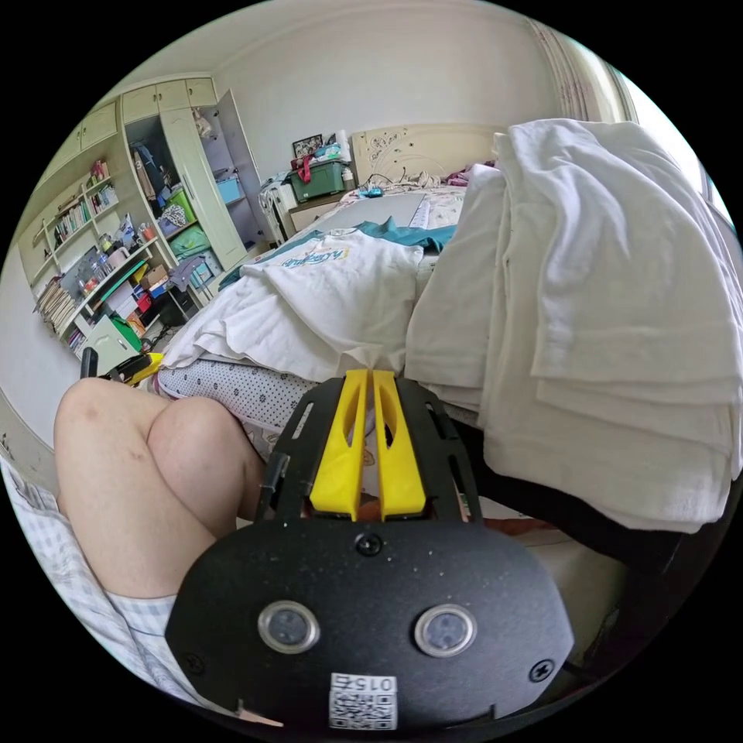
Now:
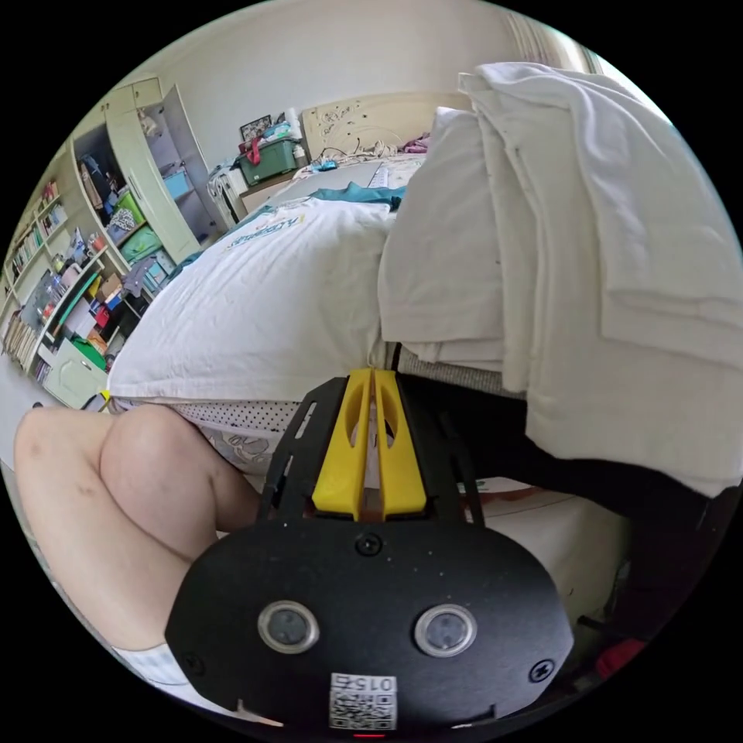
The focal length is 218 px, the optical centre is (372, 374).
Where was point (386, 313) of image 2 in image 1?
[409, 358]
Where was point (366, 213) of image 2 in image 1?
[402, 255]
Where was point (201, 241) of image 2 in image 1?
[248, 247]
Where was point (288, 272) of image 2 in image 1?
[332, 305]
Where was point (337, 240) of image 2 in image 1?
[375, 282]
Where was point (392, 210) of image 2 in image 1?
[426, 253]
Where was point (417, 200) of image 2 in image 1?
[444, 271]
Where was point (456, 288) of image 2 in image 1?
[459, 349]
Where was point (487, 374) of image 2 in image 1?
[471, 413]
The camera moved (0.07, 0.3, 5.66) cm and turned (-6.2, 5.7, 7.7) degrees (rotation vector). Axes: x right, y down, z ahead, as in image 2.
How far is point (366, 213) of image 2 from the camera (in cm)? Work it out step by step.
Same point in image 1: (402, 255)
Lens distortion: too large to triangulate
Depth by eye ≈ 38.5 cm
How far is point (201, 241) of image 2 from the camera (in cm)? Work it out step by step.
Same point in image 1: (248, 247)
Lens distortion: too large to triangulate
Depth by eye ≈ 191.8 cm
